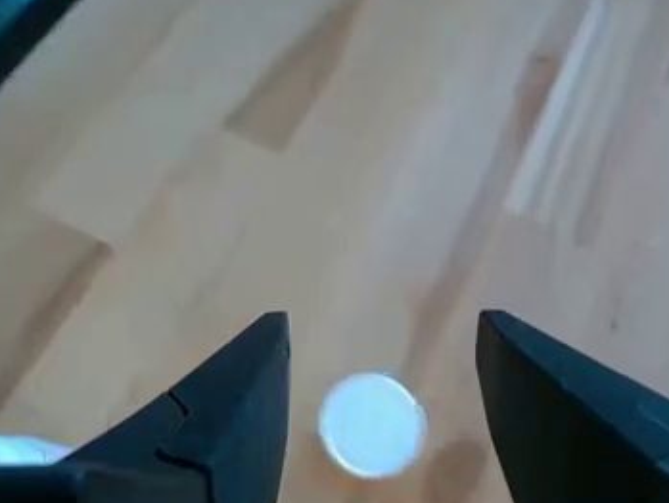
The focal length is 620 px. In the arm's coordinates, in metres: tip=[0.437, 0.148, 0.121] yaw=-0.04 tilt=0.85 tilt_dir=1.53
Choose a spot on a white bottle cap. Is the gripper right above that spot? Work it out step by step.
White bottle cap: pixel (372, 425)
Where the gripper would land: (373, 409)
Gap right in the image ≈ 0.000 m
Gap up in the image ≈ -0.004 m
Image right, in the arm's axes = (cos(yaw), sin(yaw)) = (cos(-0.04), sin(-0.04)) = (0.999, -0.040)
Image up, in the arm's axes = (-sin(yaw), cos(yaw)) = (0.040, 0.999)
Move = gap right × image right + gap up × image up = 0.000 × (0.999, -0.040) + (-0.004) × (0.040, 0.999) = (0.000, -0.004) m
New position = tip + move = (0.437, 0.148) + (0.000, -0.004) = (0.437, 0.144) m
Length of the move = √(0.000² + (-0.004)²) = 0.004 m
Lined up (within 0.02 m)? 0.004 < 0.02, so yes
